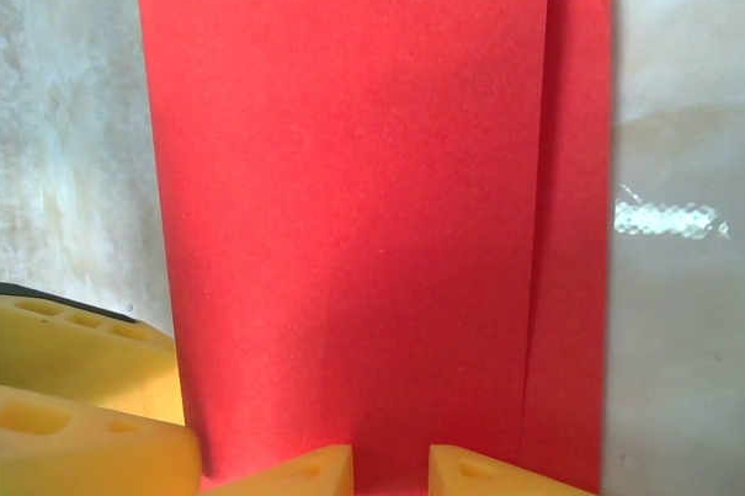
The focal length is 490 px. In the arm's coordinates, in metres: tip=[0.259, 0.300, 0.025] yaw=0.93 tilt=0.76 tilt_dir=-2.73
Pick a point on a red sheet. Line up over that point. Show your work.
Red sheet: pixel (346, 131)
Spot straight below the gripper: (398, 464)
Gap right in the picture: about -0.008 m
Gap up in the picture: about 0.064 m
Picture right, in the arm's axes = (cos(yaw), sin(yaw)) = (cos(0.93), sin(0.93)) = (0.598, 0.802)
Picture up, in the arm's axes = (-sin(yaw), cos(yaw)) = (-0.802, 0.598)
Move = gap right * picture right + gap up * picture up = -0.008 * (0.598, 0.802) + 0.064 * (-0.802, 0.598) = (-0.056, 0.032) m
Target = tip + move = (0.259, 0.300) + (-0.056, 0.032) = (0.203, 0.332) m
Distance to move = sqrt((-0.056)^2 + 0.032^2) = 0.064 m
Lined up already (within 0.02 m)? 0.064 >= 0.02, so no
